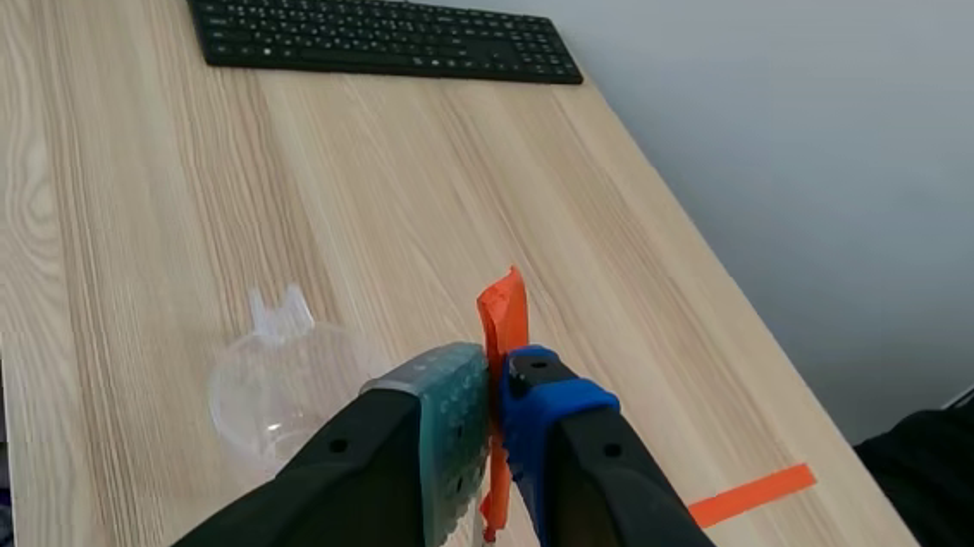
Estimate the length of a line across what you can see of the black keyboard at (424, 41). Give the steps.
Physical size ≈ 40.5 cm
Opposite edges: (195, 21), (570, 55)
Size in the image = sqrt((570 - 195)^2 + (55 - 21)^2) = 377 px
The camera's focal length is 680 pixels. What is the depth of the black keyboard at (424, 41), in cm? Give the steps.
Depth = focal length * physical size / size in the image = 680 * 40.5 / 377 = 73.1 cm
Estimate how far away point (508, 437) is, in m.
0.119
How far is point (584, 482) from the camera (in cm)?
8.7
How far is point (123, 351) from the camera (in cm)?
42.1
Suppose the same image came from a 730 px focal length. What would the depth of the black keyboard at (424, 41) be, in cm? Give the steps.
Depth = focal length * physical size / size in the image = 730 * 40.5 / 377 = 78.4 cm
